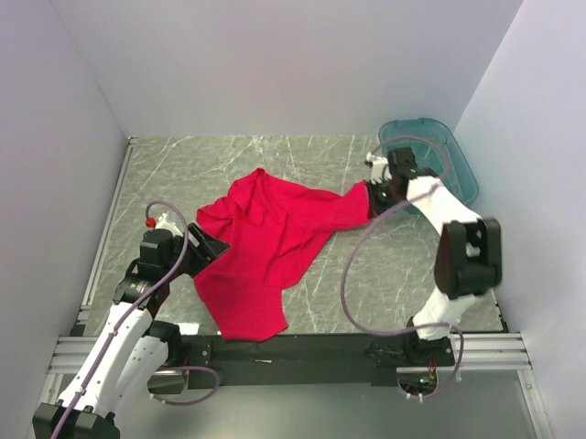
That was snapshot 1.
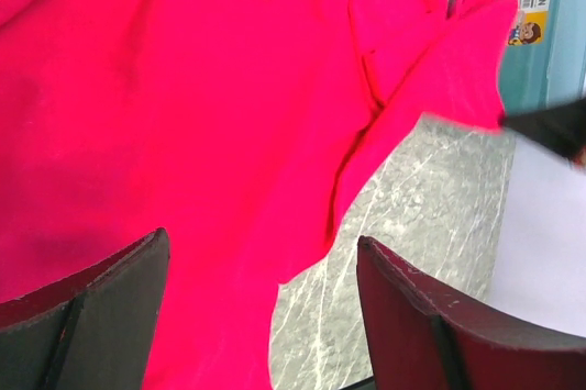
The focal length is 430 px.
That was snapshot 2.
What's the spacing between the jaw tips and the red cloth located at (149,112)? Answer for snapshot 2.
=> 13.0 centimetres.
